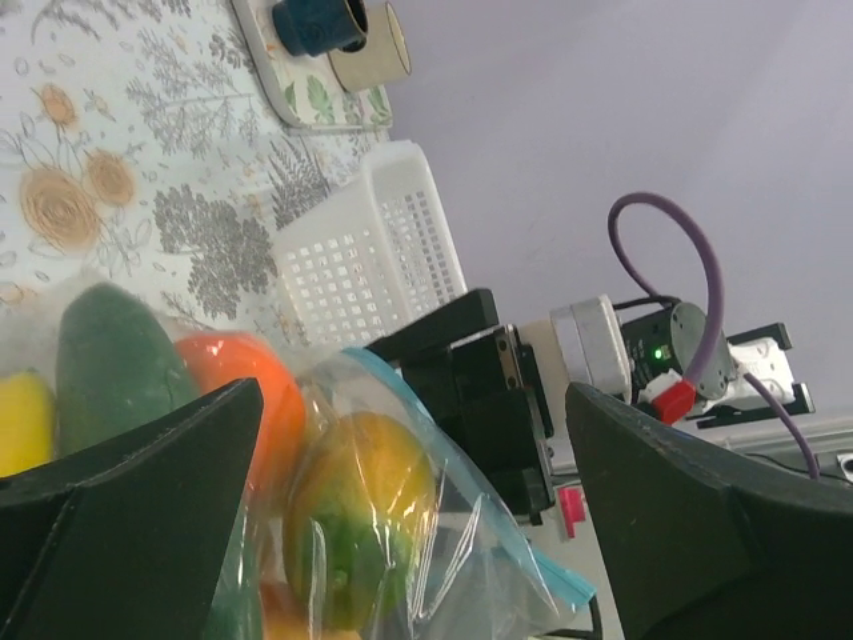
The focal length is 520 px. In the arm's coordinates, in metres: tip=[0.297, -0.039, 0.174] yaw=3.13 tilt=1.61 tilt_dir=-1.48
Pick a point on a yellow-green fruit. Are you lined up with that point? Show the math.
Yellow-green fruit: pixel (360, 516)
Spot straight below the gripper: (5, 488)
Error right in the picture ~ 0.042 m
Error up in the picture ~ -0.013 m
Picture right, in the arm's axes = (cos(yaw), sin(yaw)) = (cos(3.13), sin(3.13)) = (-1.000, 0.012)
Picture up, in the arm's axes = (-sin(yaw), cos(yaw)) = (-0.012, -1.000)
Move = error right * picture right + error up * picture up = 0.042 * (-1.000, 0.012) + (-0.013) * (-0.012, -1.000) = (-0.042, 0.014) m
Goal = tip + move = (0.297, -0.039) + (-0.042, 0.014) = (0.255, -0.025) m
Length of the move = sqrt((-0.042)**2 + 0.014**2) = 0.044 m
Lined up (within 0.02 m)? 0.044 >= 0.02, so no
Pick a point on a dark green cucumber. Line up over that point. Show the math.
Dark green cucumber: pixel (123, 376)
Spot straight below the gripper: (5, 488)
Error right in the picture ~ -0.025 m (measured in the arm's xy plane; from this camera angle, the point appears right of the landing spot)
Error up in the picture ~ 0.012 m
Picture right, in the arm's axes = (cos(yaw), sin(yaw)) = (cos(3.13), sin(3.13)) = (-1.000, 0.012)
Picture up, in the arm's axes = (-sin(yaw), cos(yaw)) = (-0.012, -1.000)
Move = error right * picture right + error up * picture up = -0.025 * (-1.000, 0.012) + 0.012 * (-0.012, -1.000) = (0.025, -0.012) m
Goal = tip + move = (0.297, -0.039) + (0.025, -0.012) = (0.322, -0.051) m
Length of the move = sqrt(0.025**2 + (-0.012)**2) = 0.028 m
Lined up before moving (within 0.02 m)? 0.028 >= 0.02, so no
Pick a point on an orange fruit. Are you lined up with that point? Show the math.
Orange fruit: pixel (220, 359)
Spot straight below the gripper: (5, 488)
Error right in the picture ~ -0.002 m
Error up in the picture ~ 0.035 m
Picture right, in the arm's axes = (cos(yaw), sin(yaw)) = (cos(3.13), sin(3.13)) = (-1.000, 0.012)
Picture up, in the arm's axes = (-sin(yaw), cos(yaw)) = (-0.012, -1.000)
Move = error right * picture right + error up * picture up = -0.002 * (-1.000, 0.012) + 0.035 * (-0.012, -1.000) = (0.002, -0.035) m
Goal = tip + move = (0.297, -0.039) + (0.002, -0.035) = (0.299, -0.074) m
Length of the move = sqrt(0.002**2 + (-0.035)**2) = 0.035 m
Lined up (within 0.02 m)? 0.035 >= 0.02, so no
